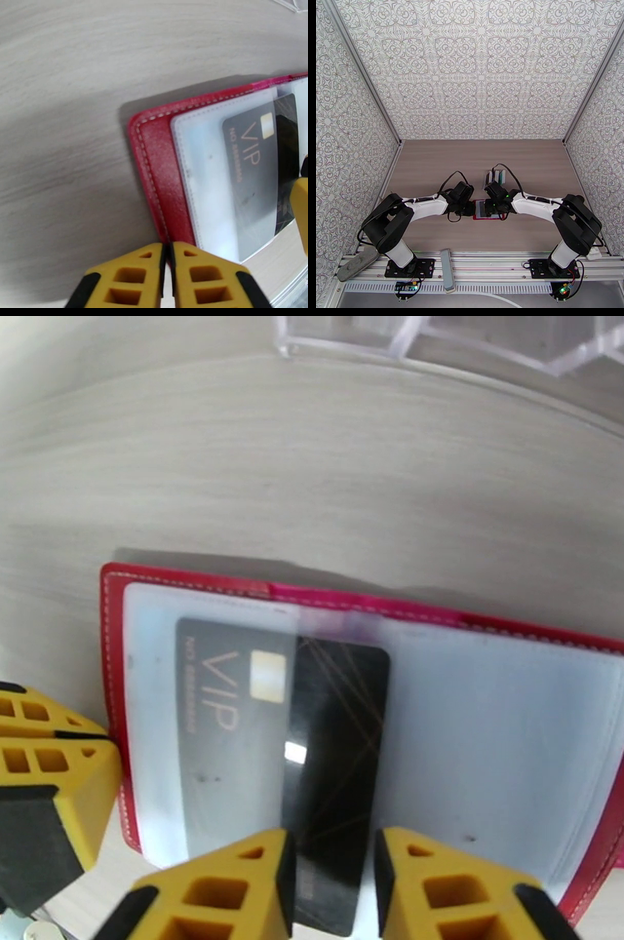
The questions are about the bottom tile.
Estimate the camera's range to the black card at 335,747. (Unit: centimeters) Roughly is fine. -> 9 centimeters.
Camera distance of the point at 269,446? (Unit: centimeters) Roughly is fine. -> 10 centimeters.
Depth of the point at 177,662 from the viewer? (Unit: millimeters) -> 106 millimeters.
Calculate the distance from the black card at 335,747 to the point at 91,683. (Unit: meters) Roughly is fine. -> 0.09 meters.
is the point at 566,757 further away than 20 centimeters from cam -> Nope.
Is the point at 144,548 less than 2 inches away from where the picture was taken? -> Nope.
